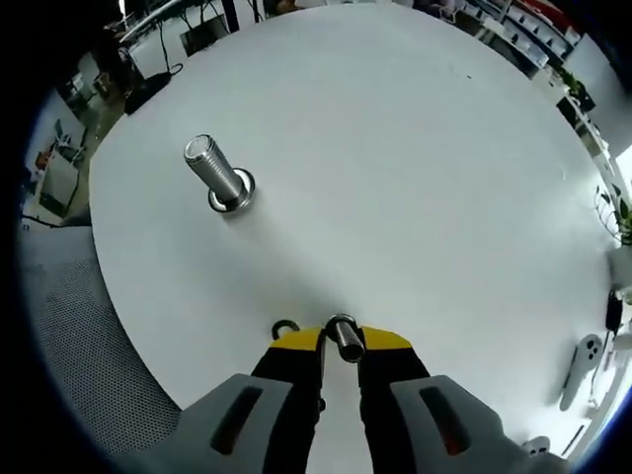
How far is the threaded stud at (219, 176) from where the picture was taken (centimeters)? Roughly 10.5 cm from the viewpoint.
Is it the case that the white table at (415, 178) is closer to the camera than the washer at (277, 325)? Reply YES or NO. NO
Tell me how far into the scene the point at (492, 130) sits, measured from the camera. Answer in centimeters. 18.9 cm, roughly.
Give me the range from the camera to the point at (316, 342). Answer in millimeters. Depth: 87 mm.
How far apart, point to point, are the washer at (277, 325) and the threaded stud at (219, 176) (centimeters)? About 10.0 cm, straight-line.
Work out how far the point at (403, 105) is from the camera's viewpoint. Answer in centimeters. It's about 18.5 cm away.
